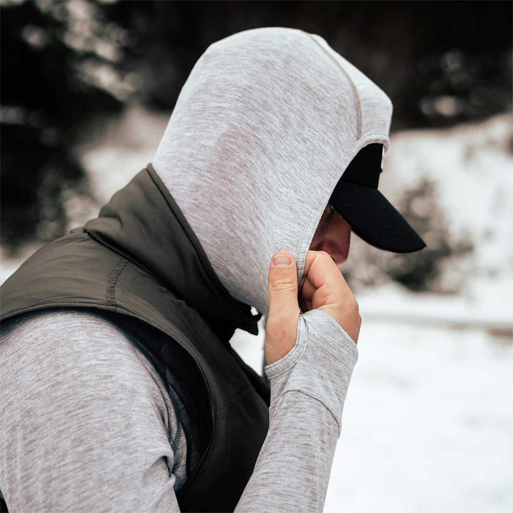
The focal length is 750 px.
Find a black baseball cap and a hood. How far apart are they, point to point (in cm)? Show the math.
Black baseball cap: at (372, 205), depth ≈ 68.3 cm
Hood: at (264, 148), depth ≈ 64.6 cm
Difference in the image plane ≈ 10.9 cm
Depth difference = 68.3 - 64.6 = 3.7 cm
Straight-line distance = sqrt(difference in the image plane^2 + depth difference^2) = sqrt(10.9^2 + 3.7^2) = 11.5 cm
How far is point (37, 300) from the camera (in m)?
0.523
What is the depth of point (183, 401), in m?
0.572
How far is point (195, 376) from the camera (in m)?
0.579
